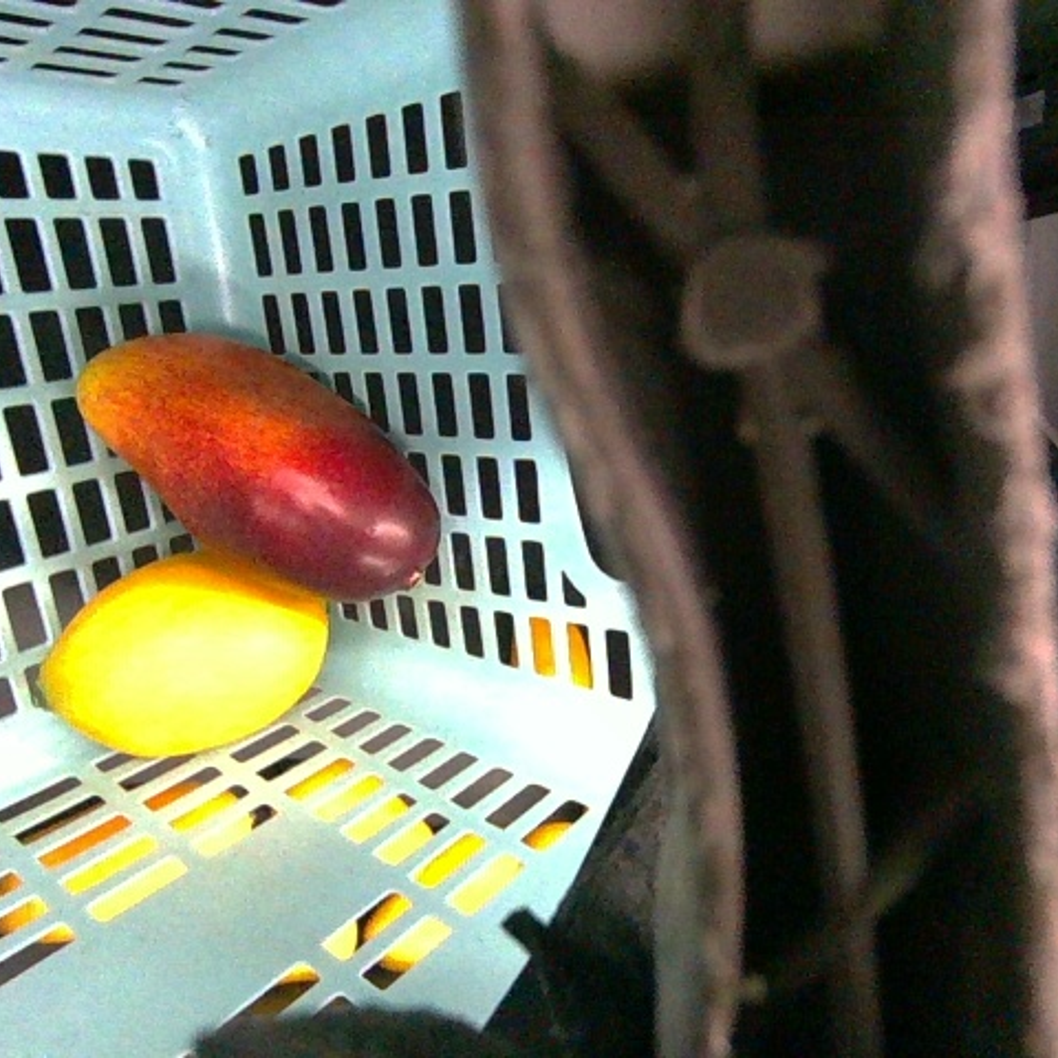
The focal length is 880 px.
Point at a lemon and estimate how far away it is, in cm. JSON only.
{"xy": [201, 644], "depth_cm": 27.9}
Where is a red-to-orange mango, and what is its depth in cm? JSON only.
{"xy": [270, 468], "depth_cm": 26.0}
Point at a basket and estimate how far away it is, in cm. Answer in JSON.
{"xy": [245, 170], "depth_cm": 29.4}
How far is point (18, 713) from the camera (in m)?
0.288
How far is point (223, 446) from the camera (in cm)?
26.1
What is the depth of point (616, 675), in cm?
28.7
